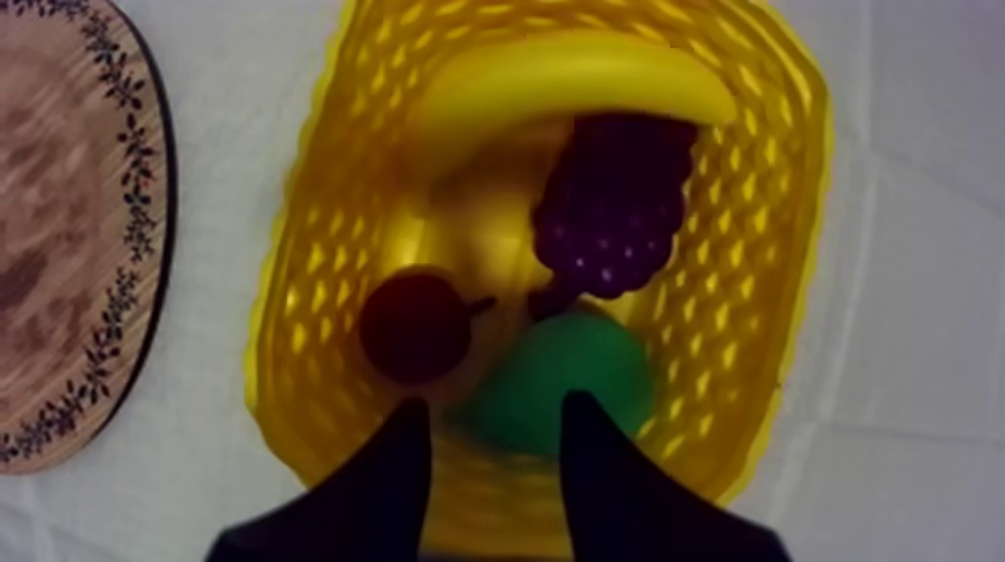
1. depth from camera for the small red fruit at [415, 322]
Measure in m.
about 0.248 metres
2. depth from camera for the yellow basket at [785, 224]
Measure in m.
about 0.206 metres
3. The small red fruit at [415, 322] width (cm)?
about 5.1 centimetres
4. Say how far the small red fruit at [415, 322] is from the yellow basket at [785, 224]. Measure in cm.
about 15.8 centimetres
